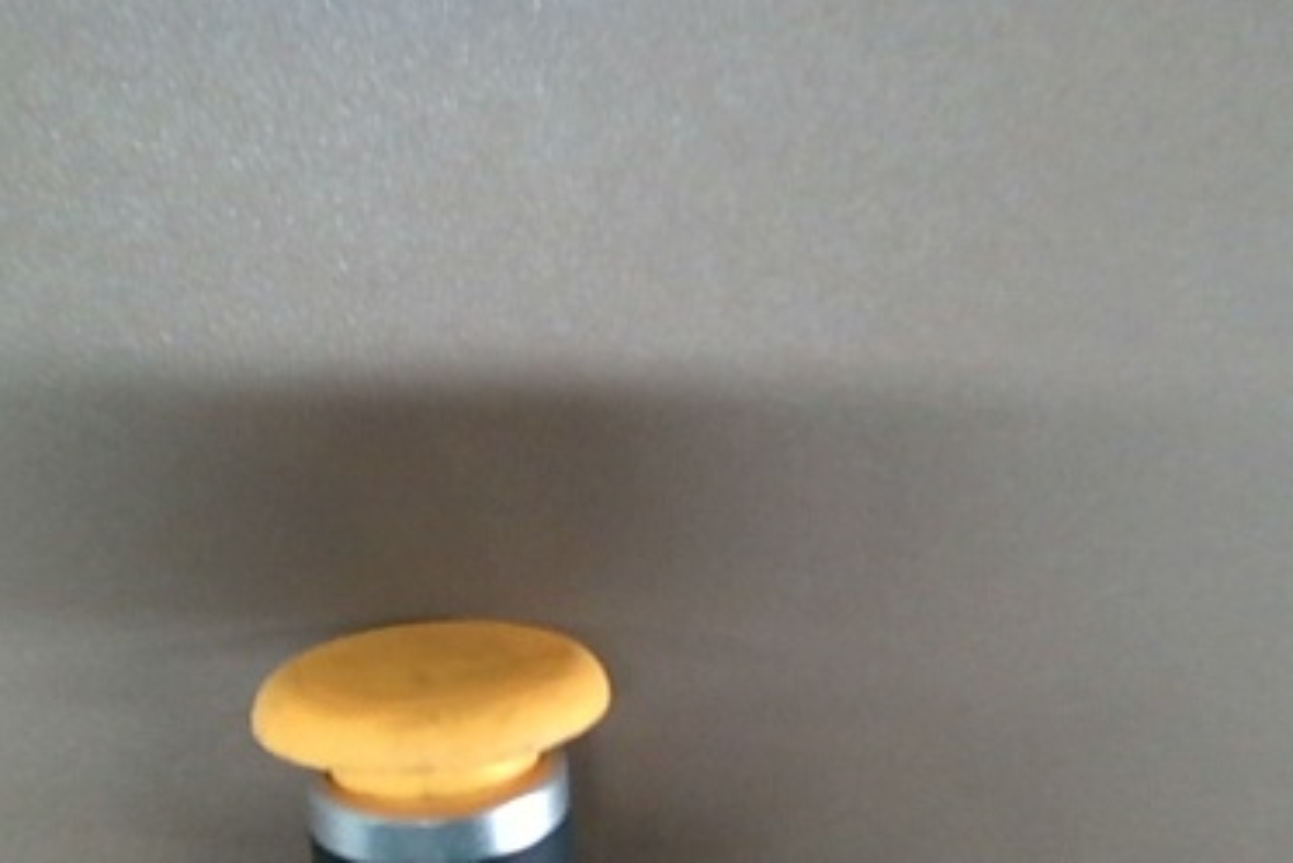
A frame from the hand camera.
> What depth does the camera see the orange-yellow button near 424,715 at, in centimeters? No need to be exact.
14 cm
